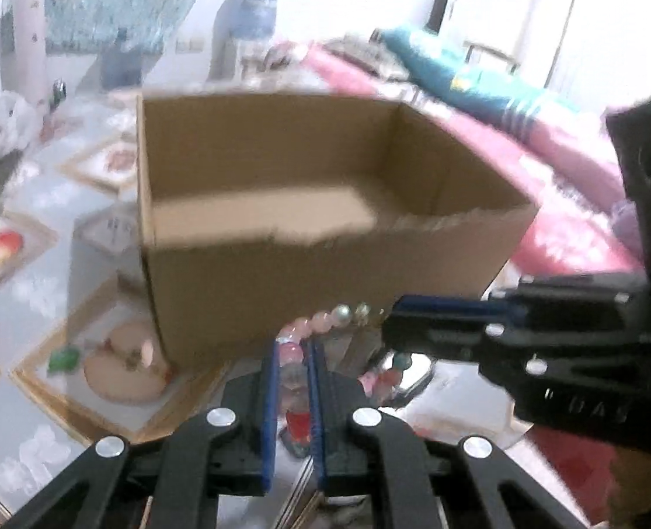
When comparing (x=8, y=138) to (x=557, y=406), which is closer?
(x=557, y=406)

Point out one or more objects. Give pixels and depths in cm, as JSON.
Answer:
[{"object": "patterned tablecloth", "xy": [16, 293], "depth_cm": 21.6}, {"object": "pink sofa", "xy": [554, 153], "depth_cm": 64.7}]

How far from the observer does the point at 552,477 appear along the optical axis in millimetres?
206

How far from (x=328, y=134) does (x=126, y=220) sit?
0.24 m

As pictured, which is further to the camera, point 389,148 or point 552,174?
point 552,174

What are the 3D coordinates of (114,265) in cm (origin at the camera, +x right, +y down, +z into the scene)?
(-17.9, 0.2, 26.8)

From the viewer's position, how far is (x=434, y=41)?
88.1 centimetres

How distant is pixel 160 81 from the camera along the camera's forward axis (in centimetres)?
189.3

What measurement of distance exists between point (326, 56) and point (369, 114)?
597 millimetres

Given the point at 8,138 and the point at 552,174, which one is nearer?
the point at 552,174

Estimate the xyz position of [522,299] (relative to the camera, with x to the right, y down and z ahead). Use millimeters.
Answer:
(82, 14, 132)

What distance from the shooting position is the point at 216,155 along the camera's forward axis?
34.8 centimetres

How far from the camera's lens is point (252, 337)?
220 millimetres

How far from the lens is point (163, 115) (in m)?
0.30

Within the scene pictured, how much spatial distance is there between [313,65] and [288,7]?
156.0 centimetres

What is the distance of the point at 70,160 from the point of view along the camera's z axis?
1.198 ft

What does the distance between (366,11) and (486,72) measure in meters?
1.45

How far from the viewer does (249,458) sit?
0.220 feet
